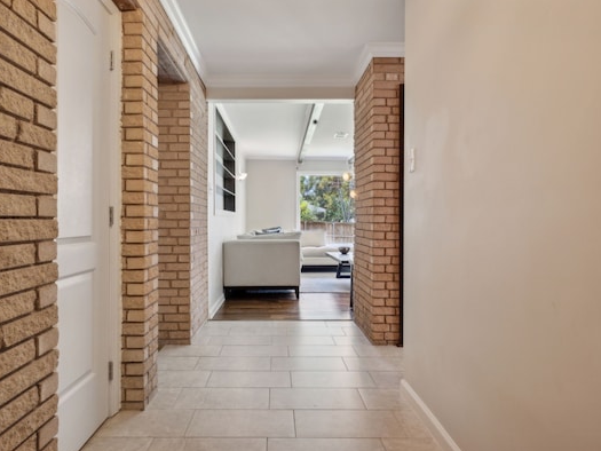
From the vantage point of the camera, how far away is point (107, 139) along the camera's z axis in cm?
187

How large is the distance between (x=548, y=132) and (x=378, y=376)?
6.40 feet

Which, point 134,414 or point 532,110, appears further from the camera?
point 134,414

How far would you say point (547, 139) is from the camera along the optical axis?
40.6 inches

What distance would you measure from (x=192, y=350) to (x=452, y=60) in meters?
2.58

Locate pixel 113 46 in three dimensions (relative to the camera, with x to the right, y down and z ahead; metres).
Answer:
(-0.90, -0.87, 1.90)

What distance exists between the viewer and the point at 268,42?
10.1 ft

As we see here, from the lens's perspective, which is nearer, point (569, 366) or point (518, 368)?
point (569, 366)

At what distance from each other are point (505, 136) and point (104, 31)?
5.88 ft

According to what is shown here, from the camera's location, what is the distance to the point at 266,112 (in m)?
5.22

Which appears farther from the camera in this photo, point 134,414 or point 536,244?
point 134,414

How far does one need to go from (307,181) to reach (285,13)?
21.7ft

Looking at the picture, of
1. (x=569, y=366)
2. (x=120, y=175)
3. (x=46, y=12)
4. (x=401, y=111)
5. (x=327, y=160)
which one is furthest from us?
(x=327, y=160)

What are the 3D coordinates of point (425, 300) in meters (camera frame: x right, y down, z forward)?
(0.61, 0.37, 1.94)

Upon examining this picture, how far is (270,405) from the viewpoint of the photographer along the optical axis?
2108 mm

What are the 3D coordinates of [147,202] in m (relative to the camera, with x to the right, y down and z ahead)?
(-0.79, -0.12, 2.02)

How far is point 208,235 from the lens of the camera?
13.4 ft

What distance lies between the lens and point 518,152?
45.6 inches

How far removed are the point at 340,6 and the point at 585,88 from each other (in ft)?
6.67

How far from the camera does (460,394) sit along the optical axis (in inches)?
60.1

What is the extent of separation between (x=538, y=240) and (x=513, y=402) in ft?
1.64

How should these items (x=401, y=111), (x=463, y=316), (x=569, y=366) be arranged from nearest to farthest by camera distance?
(x=569, y=366) → (x=463, y=316) → (x=401, y=111)

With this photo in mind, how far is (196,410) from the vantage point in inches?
80.9
